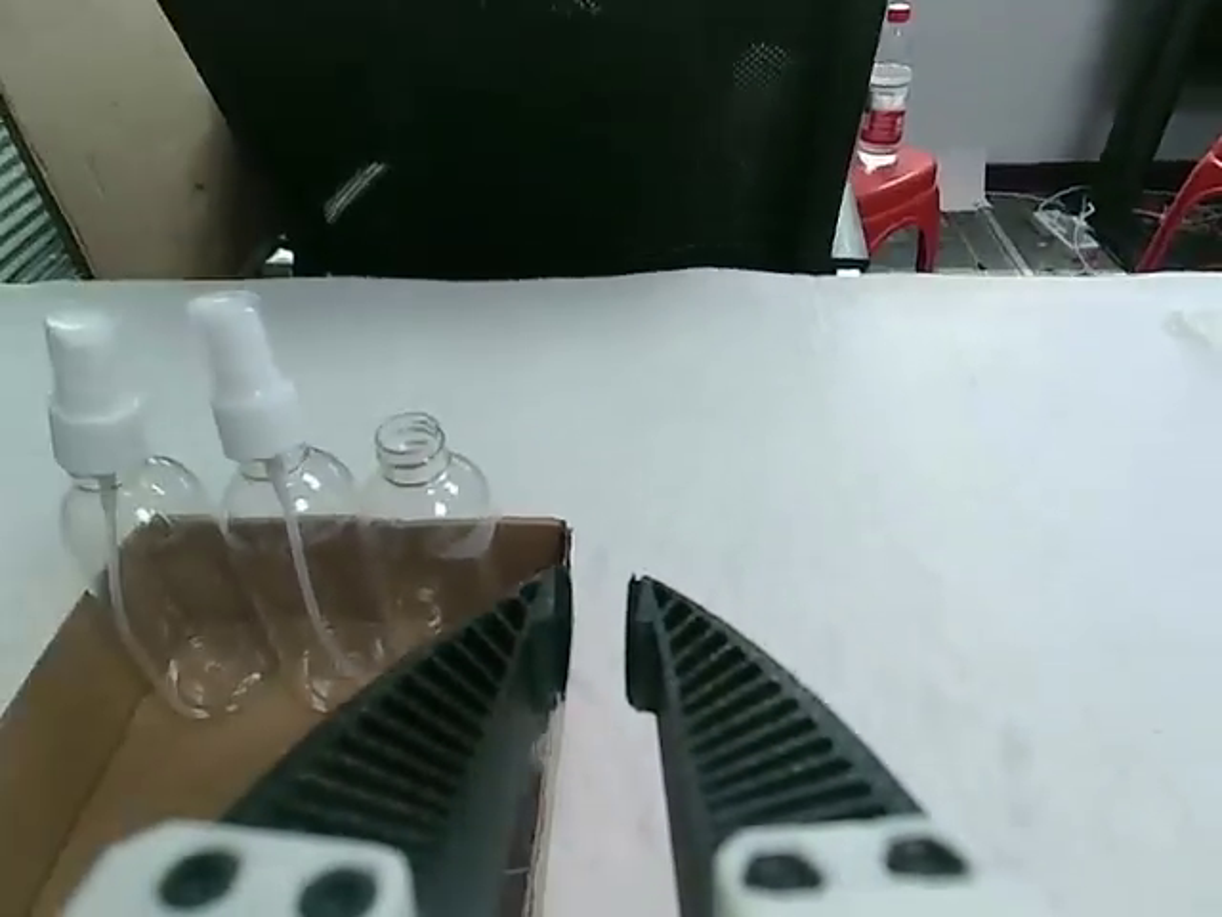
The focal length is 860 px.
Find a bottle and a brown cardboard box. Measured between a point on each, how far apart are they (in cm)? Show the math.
Bottle: pixel (138, 524), depth ≈ 24.6 cm
Brown cardboard box: pixel (100, 763), depth ≈ 28.5 cm
Difference in the image plane ≈ 8.9 cm
Depth difference = 28.5 − 24.6 = 3.9 cm
Total distance = √(difference in the image plane² + depth difference²) = √(8.9² + 3.9²) = 9.7 cm
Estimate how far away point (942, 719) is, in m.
0.297
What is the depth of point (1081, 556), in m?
0.350
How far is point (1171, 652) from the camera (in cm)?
31.5
